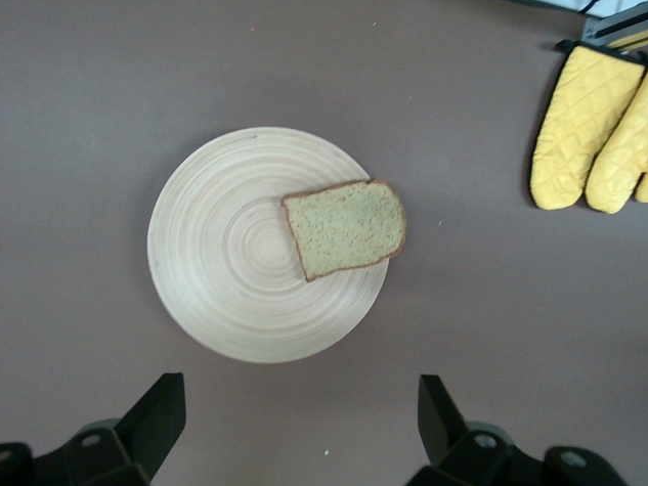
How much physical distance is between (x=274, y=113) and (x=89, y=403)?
46.0cm

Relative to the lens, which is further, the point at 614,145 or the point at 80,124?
the point at 614,145

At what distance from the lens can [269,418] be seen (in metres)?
0.584

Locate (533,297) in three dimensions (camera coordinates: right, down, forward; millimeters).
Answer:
(336, 87, 628)

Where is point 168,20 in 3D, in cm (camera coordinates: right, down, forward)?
(-18.3, -26.1, 46.8)

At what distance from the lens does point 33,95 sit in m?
0.455

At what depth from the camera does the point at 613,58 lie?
1.821 feet

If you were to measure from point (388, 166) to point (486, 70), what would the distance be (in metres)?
0.192

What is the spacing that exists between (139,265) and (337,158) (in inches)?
11.39

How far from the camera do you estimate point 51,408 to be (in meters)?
0.521

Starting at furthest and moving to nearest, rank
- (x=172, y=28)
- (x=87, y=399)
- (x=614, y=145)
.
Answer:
(x=614, y=145) → (x=87, y=399) → (x=172, y=28)

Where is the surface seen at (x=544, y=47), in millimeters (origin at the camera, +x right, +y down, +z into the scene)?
(312, -277, 558)

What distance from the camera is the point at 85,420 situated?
53.2 cm

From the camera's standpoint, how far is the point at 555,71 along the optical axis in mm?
567

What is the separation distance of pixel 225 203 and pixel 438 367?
410 millimetres

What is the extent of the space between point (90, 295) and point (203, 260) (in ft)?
0.498

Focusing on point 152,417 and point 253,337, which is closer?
point 152,417

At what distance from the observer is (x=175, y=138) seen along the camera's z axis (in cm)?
49.4

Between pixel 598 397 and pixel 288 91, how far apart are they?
73.1 centimetres

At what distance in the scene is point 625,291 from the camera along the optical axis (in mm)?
659

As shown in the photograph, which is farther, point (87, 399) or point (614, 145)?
point (614, 145)

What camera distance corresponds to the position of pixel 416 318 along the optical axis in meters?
0.599

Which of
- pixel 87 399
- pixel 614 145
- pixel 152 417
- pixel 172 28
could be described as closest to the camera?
pixel 152 417
